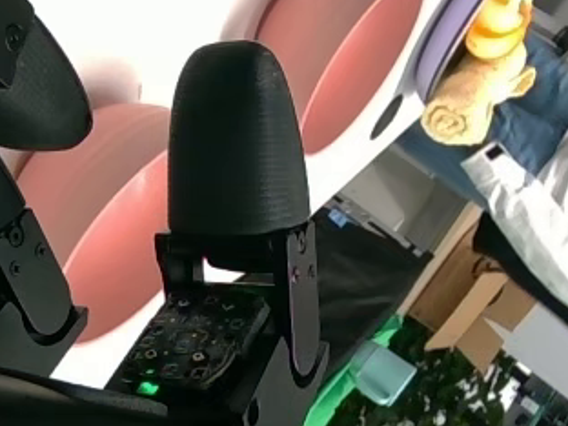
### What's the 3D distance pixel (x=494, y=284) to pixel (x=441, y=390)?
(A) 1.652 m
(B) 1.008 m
(A) 1.652 m

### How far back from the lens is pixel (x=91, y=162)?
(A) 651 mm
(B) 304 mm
(B) 304 mm

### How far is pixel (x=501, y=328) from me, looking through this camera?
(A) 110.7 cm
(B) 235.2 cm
(B) 235.2 cm

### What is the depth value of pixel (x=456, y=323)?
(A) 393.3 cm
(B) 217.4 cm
(B) 217.4 cm

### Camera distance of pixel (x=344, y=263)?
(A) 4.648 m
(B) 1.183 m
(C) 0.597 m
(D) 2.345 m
(B) 1.183 m

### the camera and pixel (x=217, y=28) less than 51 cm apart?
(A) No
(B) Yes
(B) Yes

